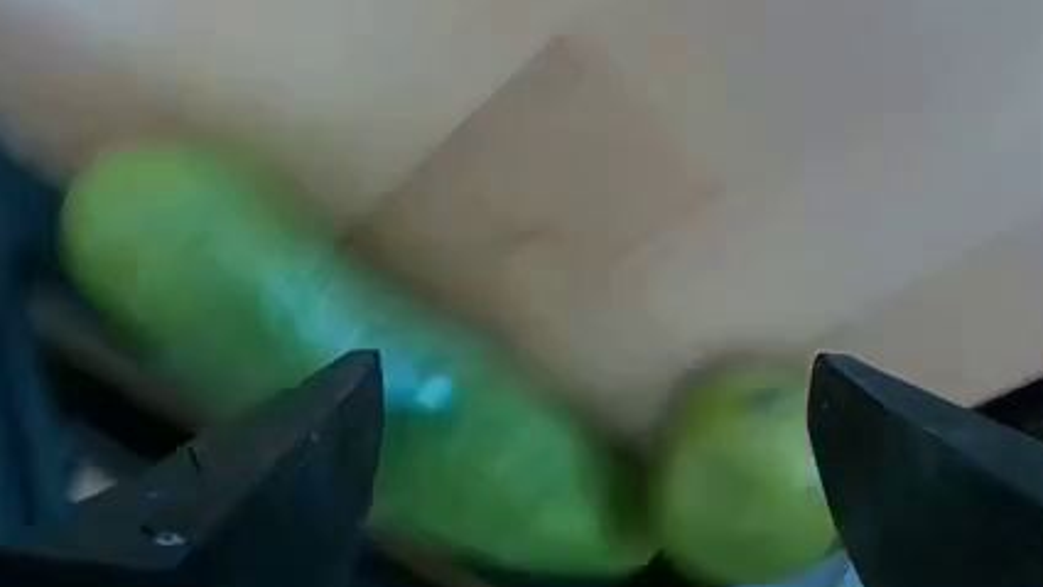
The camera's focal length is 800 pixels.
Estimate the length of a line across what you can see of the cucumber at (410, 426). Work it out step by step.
True span ≈ 15.1 cm
Edge pixels: (74, 184), (613, 573)
Span in the image = √((613 − 74)² + (573 − 184)²) = 665 px
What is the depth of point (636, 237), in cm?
17.8
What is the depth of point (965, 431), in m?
0.078
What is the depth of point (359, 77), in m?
0.166
